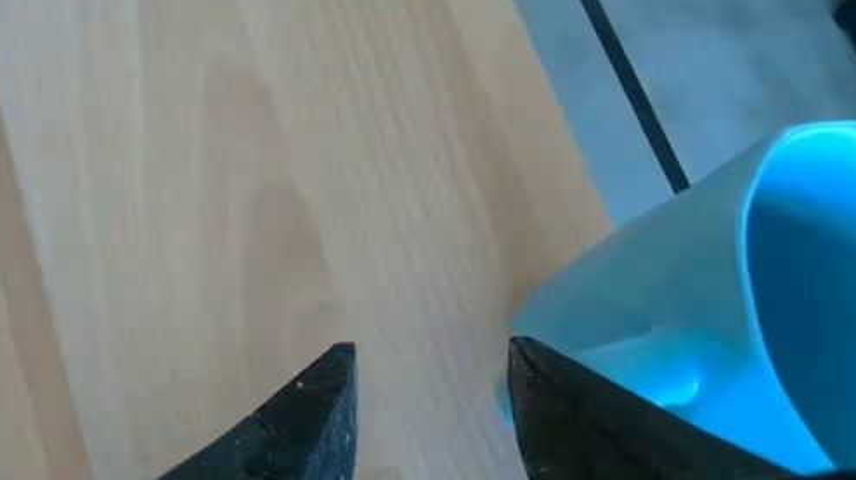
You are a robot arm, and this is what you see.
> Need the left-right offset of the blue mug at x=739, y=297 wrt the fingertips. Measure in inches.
2.1 in to the right.
